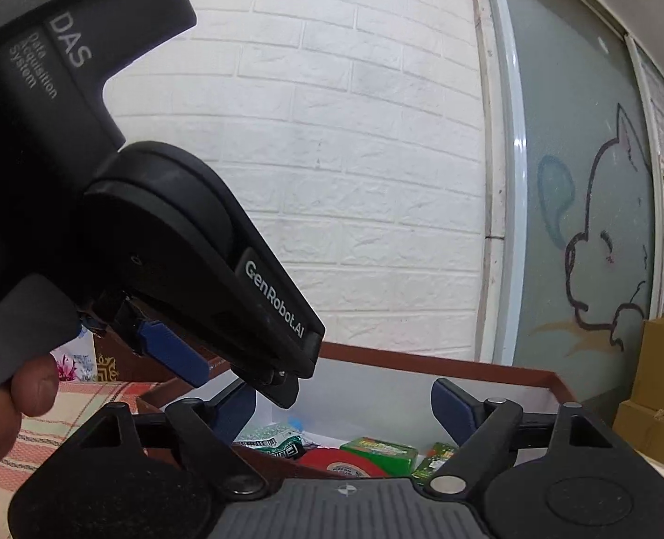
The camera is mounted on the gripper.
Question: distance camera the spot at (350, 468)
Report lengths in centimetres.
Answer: 20.8

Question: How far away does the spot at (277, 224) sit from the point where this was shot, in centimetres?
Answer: 51.0

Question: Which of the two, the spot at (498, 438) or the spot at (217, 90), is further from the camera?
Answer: spot at (217, 90)

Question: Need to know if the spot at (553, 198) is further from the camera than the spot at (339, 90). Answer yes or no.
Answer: yes

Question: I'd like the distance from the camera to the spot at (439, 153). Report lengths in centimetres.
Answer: 58.8

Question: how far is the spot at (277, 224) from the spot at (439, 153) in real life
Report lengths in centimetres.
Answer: 32.1

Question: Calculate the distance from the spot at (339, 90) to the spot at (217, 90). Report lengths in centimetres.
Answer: 19.9

